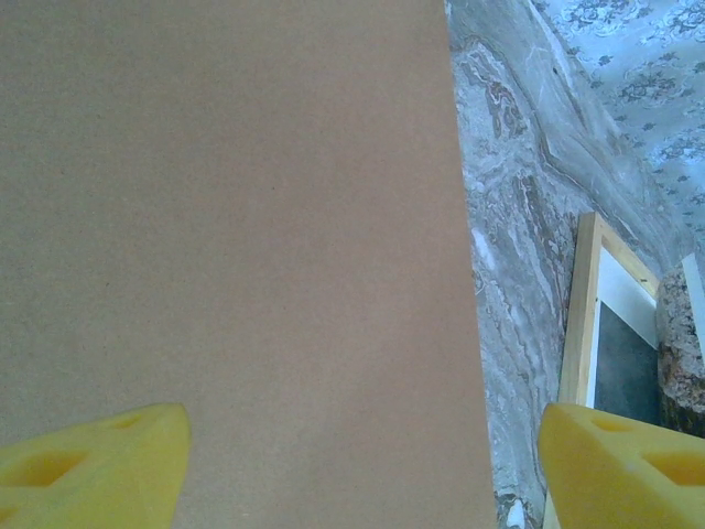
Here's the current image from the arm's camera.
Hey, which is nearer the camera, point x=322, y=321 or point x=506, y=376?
point x=322, y=321
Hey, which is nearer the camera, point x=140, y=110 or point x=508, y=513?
point x=140, y=110
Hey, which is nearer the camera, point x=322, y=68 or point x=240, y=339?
point x=240, y=339
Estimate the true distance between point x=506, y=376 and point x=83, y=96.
28.2 centimetres
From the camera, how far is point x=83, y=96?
15.7 centimetres
